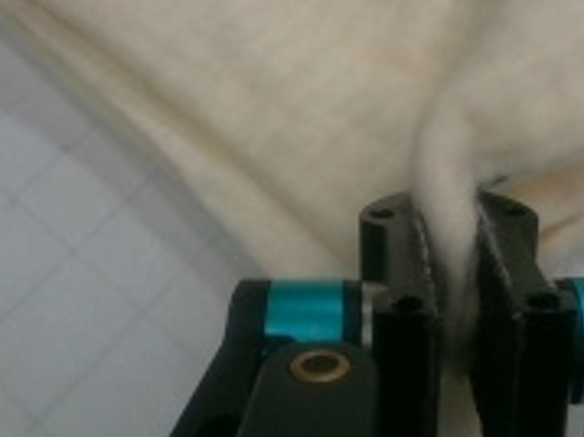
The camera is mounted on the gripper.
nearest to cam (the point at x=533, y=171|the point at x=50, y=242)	point at x=533, y=171
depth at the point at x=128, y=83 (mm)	140
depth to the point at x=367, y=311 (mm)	82
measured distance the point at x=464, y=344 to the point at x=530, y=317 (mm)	20
